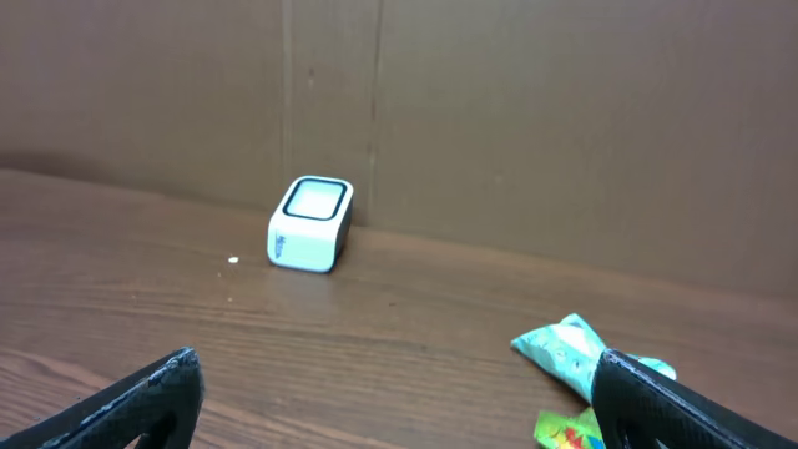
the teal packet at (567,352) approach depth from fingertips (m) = 0.210
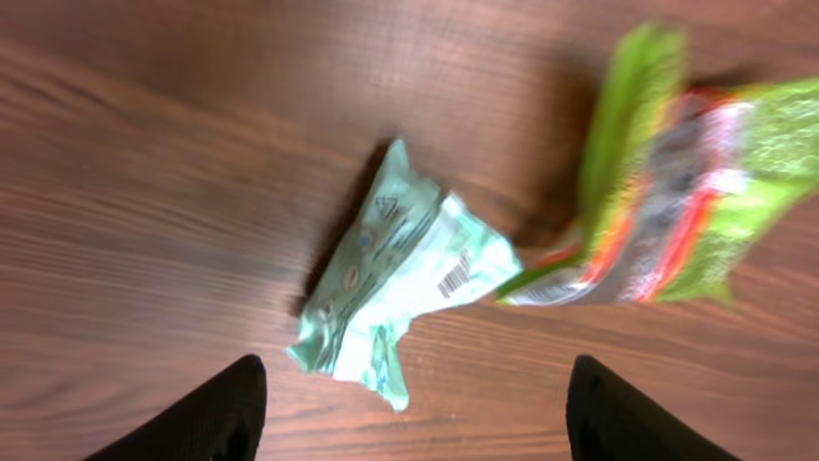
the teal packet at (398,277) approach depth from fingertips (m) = 0.080
